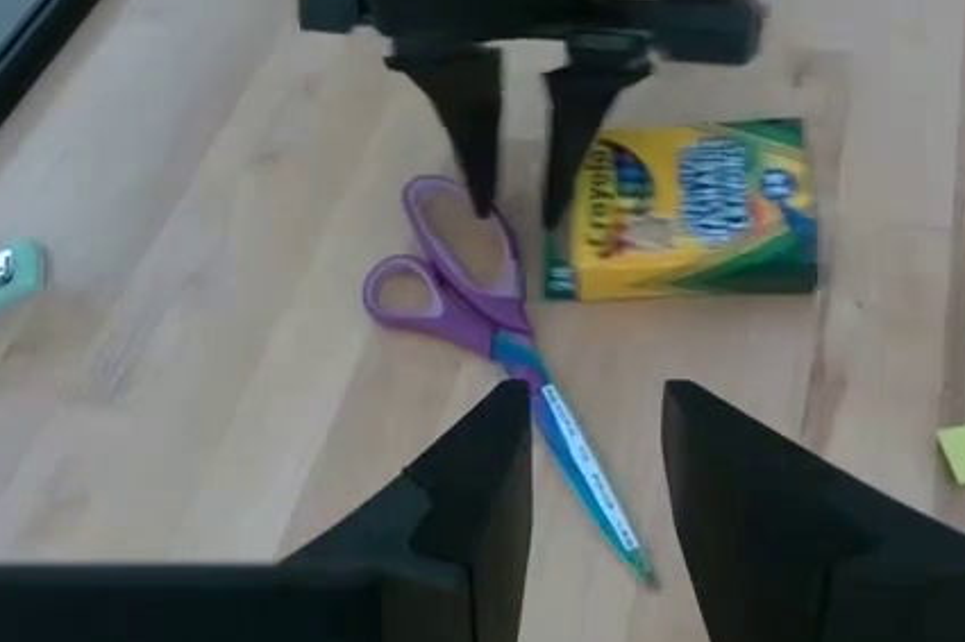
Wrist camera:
Prompt: Where's the crayon box at 691,216 relative to the claw, left or right?
A) left
B) right
Response: B

Prompt: In the direction the gripper is pointing, how far off is the crayon box at 691,216?
A) 19.5 cm
B) 9.6 cm
Response: A

Prompt: Give the horizontal offset in the image from the fingertips to the scissors at 473,314.
A) 3.7 cm to the left
B) 3.7 cm to the right
Response: A

Prompt: How far is it, along the gripper's heading, from the fingertips to the scissors at 473,314?
A) 20.0 cm
B) 9.7 cm
Response: A

